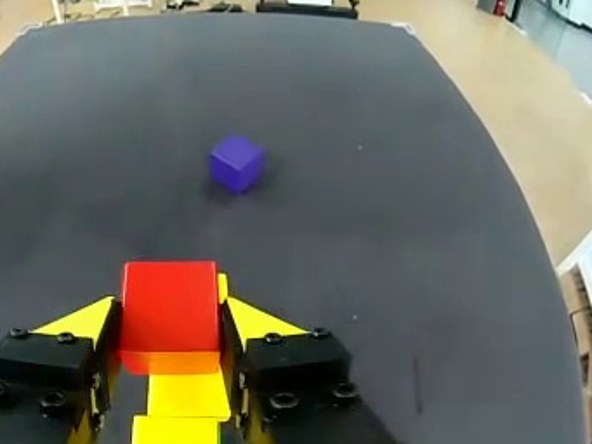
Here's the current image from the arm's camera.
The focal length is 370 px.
Input: does the spot at pixel (355, 314) sit further than 600 millimeters away from the lens
Answer in JSON.
Output: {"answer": false}
Input: How far into the scene is the spot at pixel (63, 290), counting from the camera? Answer in millimetres. A rough figure will do. Answer in JSON.
Output: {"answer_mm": 214}
Input: How far apart, point to point, are the spot at pixel (219, 332) and the spot at pixel (117, 278)? Answer in millimetres. A rough figure will do. Answer in JSON.
Output: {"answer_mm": 163}
Input: Of the spot at pixel (283, 222) and the spot at pixel (117, 278), which has the smaller depth? Answer in JSON.
Output: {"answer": "spot at pixel (117, 278)"}
Input: For the log: distance between the spot at pixel (63, 290) and the spot at pixel (283, 222)? Answer in millimetres. A rough figure will do. Answer in JSON.
Output: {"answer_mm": 170}
Input: Could you estimate how far the spot at pixel (219, 332) is from the camera? Answer in millimetres. A rough figure will do. Answer in JSON.
Output: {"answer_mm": 101}
Input: Measure the spot at pixel (450, 4) to the spot at pixel (355, 314), straight line. Answer in millimetres. A rough figure will do. Answer in JSON.
Output: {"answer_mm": 4049}
